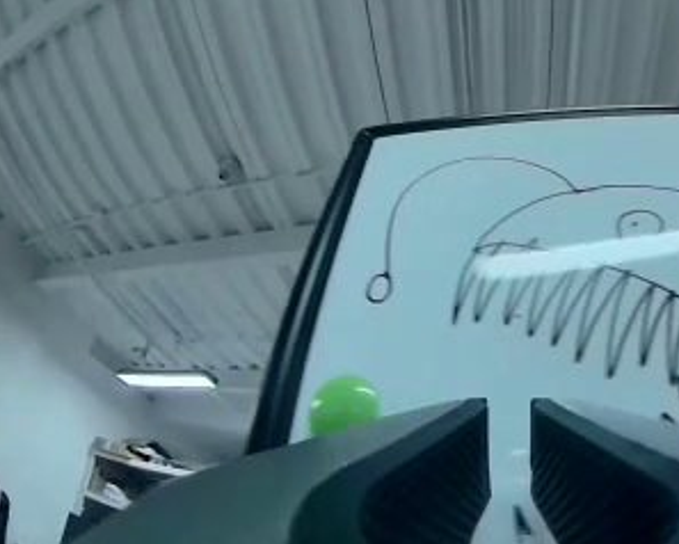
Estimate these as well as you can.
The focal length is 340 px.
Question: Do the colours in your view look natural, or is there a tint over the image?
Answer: The image has a cool blue-green tint.

Question: Camera-to-surface at x=225, y=284 range (metres)? Format: JSON
Answer: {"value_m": 2.602}

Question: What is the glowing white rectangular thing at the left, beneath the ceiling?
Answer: It is a ceiling light fixture that is switched on.

Question: Would the surface at x=291, y=124 be more than 4 metres from the camera in this shot? Format: JSON
Answer: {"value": false}

Question: For my depth test, please say which of the surface at x=220, y=449 and the green magnet near x=346, y=401 is the farther object. Format: JSON
Answer: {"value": "surface at x=220, y=449"}

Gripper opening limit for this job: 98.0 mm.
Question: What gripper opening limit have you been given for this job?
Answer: The gripper opening limit is 98.0 mm.

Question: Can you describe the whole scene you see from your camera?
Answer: I am looking up at a dark-framed whiteboard with a fish-like drawing in dark lines, and a round green object sits near its left edge. My two dark gripper fingers are at the bottom of the view. Behind the board are a corrugated ceiling, a lit lamp and a cluttered shelf.

